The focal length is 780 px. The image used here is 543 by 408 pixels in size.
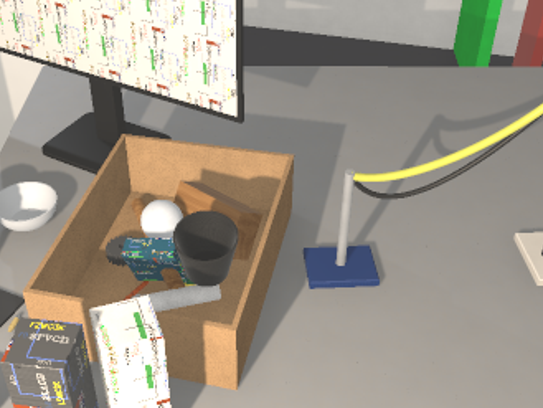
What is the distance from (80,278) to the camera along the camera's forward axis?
1215mm

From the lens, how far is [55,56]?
144.5 centimetres

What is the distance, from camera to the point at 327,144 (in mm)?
1537

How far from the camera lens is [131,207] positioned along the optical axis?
1370mm

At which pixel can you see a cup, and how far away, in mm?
(205, 245), 1130 mm

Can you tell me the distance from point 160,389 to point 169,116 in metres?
0.795

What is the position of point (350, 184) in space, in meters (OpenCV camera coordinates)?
(0.112, -0.028, 1.145)

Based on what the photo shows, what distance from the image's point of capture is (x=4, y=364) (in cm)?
81.2

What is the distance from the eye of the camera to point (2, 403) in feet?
3.375

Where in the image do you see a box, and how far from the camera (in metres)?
(132,370), 0.897 metres

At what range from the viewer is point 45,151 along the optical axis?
4.895 ft

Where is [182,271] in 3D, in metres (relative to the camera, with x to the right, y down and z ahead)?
(-0.132, 0.100, 1.152)

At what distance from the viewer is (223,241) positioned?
1114mm
